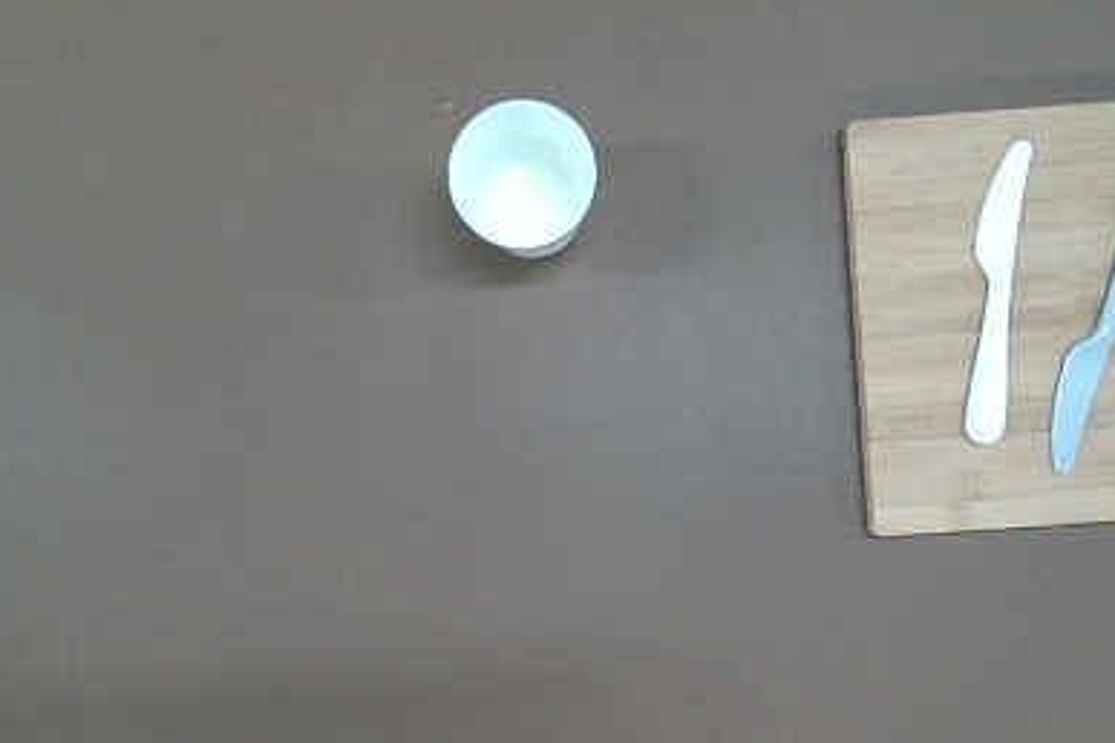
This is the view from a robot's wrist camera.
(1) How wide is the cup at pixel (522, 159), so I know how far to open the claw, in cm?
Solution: 7.9 cm or so.
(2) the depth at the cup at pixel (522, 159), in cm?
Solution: Around 62.5 cm.
